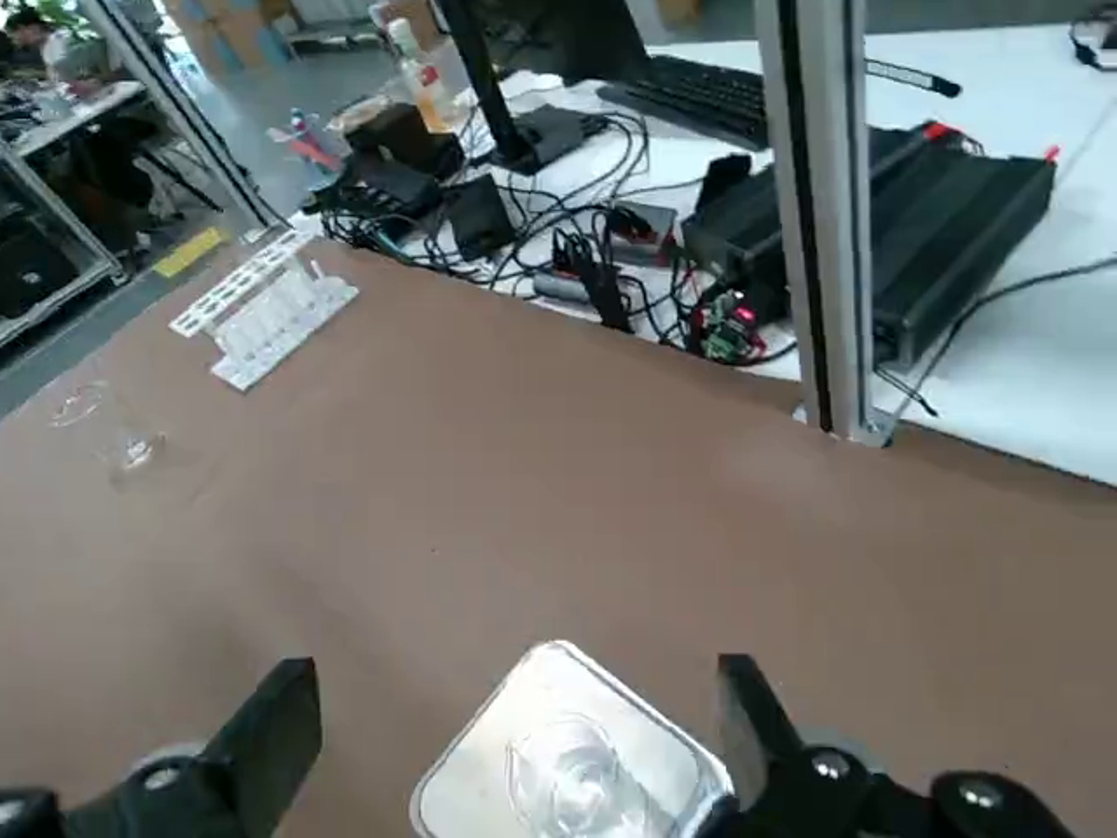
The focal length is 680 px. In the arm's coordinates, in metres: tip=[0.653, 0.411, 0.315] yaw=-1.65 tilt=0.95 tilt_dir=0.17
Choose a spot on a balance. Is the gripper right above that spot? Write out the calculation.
Balance: at (671, 767)
Going straight down, the gripper lands: below the image
Error right in the image ≈ -0.020 m
Error up in the image ≈ 0.064 m
Image right, in the arm's axes = (cos(yaw), sin(yaw)) = (cos(-1.65), sin(-1.65)) = (-0.079, -0.997)
Image up, in the arm's axes = (-sin(yaw), cos(yaw)) = (0.997, -0.079)
Move = error right * image right + error up * image up = -0.020 * (-0.079, -0.997) + 0.064 * (0.997, -0.079) = (0.065, 0.015) m
Goal = tip + move = (0.653, 0.411) + (0.065, 0.015) = (0.718, 0.426) m
Length of the move = sqrt(0.065^2 + 0.015^2) = 0.067 m
Lined up (within 0.02 m)? 0.067 >= 0.02, so no
